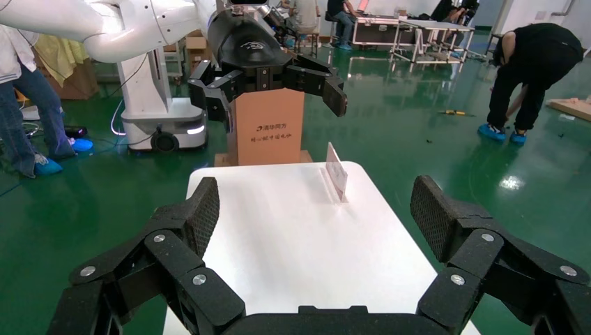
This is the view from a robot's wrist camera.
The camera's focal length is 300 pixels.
Please estimate how far point x=558, y=51 lies from point x=240, y=199. Report lengths in millimeters. Roughly is fine. Number only.
2450
What is the depth value of point x=175, y=220 in millimeters? Roughly is fine. Number only.
109
Point x=533, y=112 is how far from point x=175, y=220 in millimeters? Roughly is fine. Number only.
3078
How far off is point x=198, y=294 from point x=437, y=165 in millimeters? Roughly is fine. Number only.
2510
Of the two, point x=198, y=294 and point x=558, y=51, which one is farther back?
point x=558, y=51
